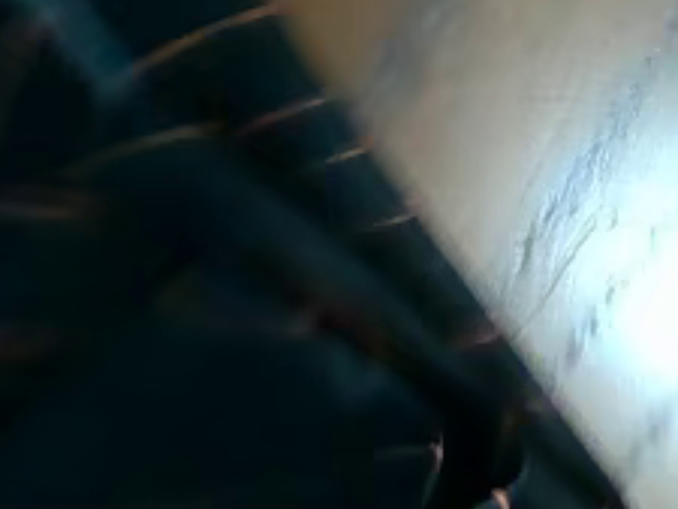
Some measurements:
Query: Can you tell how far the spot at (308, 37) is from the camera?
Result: 98 millimetres from the camera.
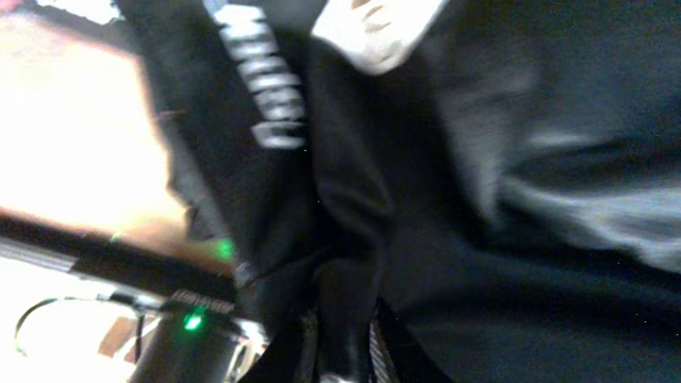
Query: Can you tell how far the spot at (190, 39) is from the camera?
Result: 101 millimetres from the camera.
